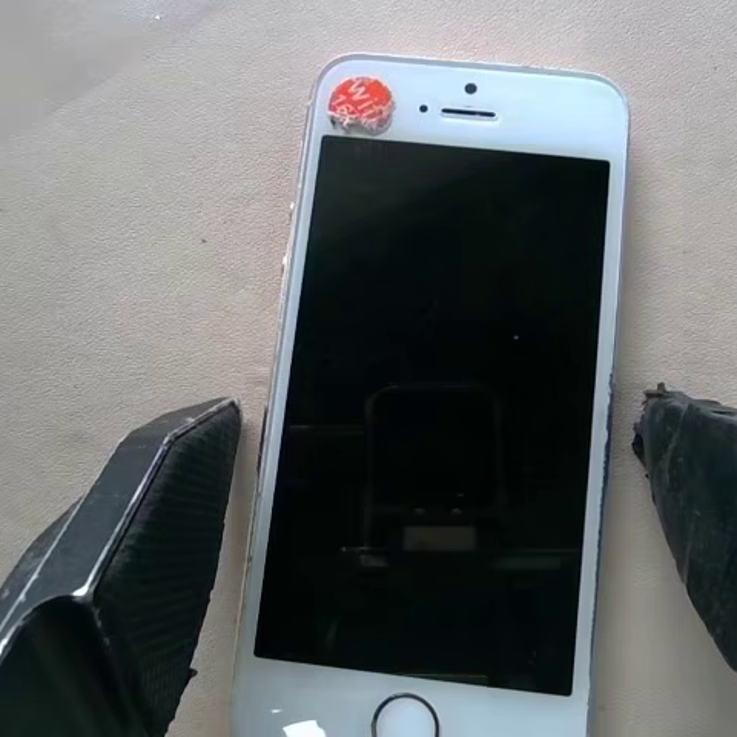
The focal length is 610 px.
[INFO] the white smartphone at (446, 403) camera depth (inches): 3.8
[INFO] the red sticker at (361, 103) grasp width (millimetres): 11
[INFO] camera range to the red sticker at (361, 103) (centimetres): 10.4
